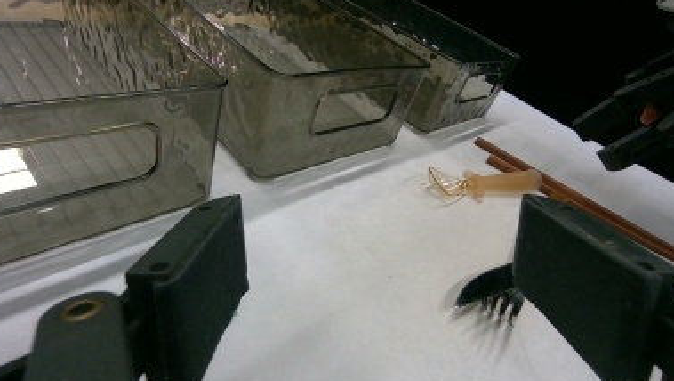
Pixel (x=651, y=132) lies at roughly 28.9 cm from the camera.
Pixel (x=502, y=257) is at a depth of 26.6 cm.
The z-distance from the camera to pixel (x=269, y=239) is 22.1 cm.
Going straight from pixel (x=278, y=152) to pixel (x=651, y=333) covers 21.1 cm.
